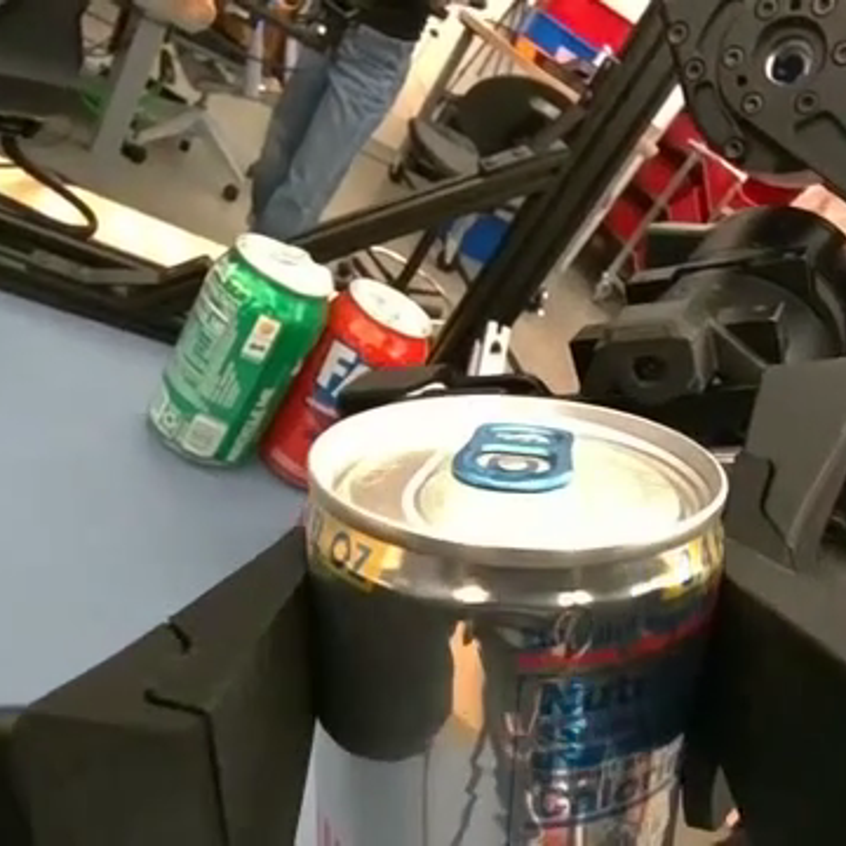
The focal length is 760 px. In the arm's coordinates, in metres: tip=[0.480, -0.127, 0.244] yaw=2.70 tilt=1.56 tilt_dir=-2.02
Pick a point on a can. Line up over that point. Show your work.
Can: pixel (515, 529)
Spot straight below the gripper: (503, 563)
Error right in the image ≈ -0.010 m
Error up in the image ≈ -0.025 m (as if seen from straight overhead; perspective puts the point's pixel above the landing spot)
Image right, in the arm's axes = (cos(yaw), sin(yaw)) = (cos(2.70), sin(2.70)) = (-0.904, 0.427)
Image up, in the arm's axes = (-sin(yaw), cos(yaw)) = (-0.427, -0.904)
Move = error right × image right + error up × image up = -0.010 × (-0.904, 0.427) + (-0.025) × (-0.427, -0.904) = (0.020, 0.018) m
Goal = tip + move = (0.480, -0.127) + (0.020, 0.018) = (0.500, -0.109) m
Length of the move = √(0.020² + 0.018²) = 0.027 m
Lined up already (within 0.02 m)? 0.027 ≥ 0.02, so no
